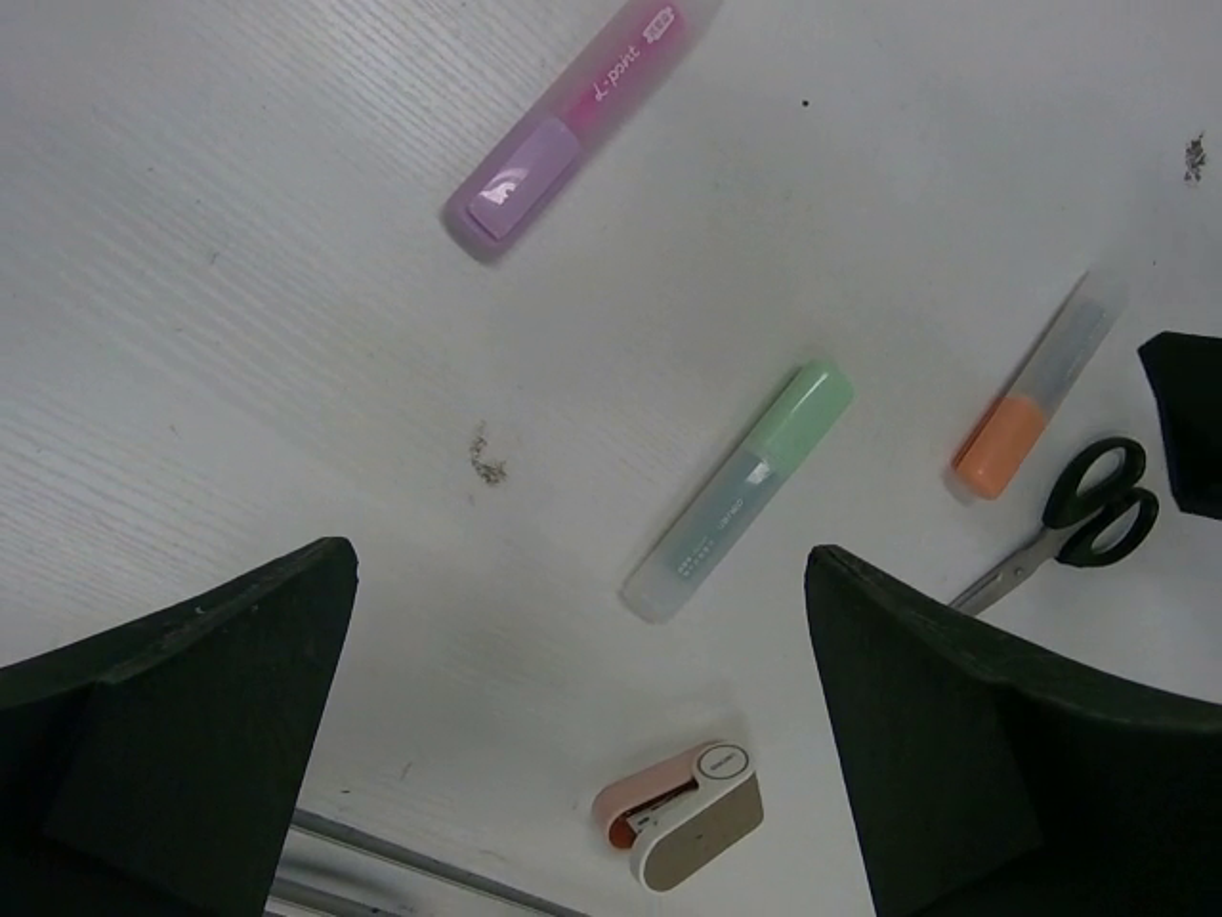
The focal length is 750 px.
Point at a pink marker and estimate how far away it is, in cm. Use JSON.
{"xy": [646, 39], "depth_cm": 23.5}
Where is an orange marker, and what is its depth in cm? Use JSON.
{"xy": [1007, 434], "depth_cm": 31.8}
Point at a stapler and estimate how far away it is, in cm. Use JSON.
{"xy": [684, 810], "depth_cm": 27.9}
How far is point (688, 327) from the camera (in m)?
0.274
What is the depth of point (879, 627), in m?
0.109
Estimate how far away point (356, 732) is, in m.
0.263
